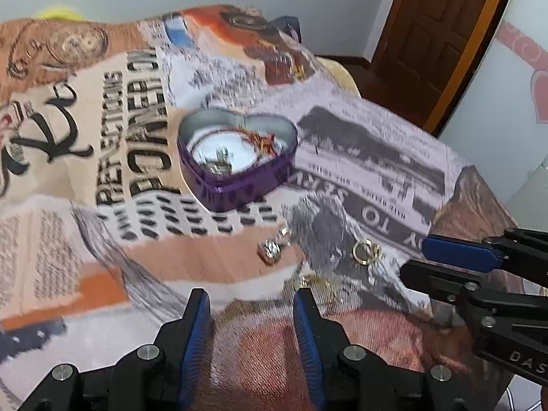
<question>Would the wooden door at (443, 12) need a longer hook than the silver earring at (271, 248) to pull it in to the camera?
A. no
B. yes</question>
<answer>B. yes</answer>
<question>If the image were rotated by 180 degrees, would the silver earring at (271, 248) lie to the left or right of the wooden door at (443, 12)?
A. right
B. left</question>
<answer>A. right</answer>
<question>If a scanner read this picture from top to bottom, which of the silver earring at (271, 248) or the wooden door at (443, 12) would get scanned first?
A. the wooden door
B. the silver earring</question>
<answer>A. the wooden door</answer>
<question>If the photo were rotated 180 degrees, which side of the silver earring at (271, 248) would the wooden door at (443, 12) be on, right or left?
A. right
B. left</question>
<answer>B. left</answer>
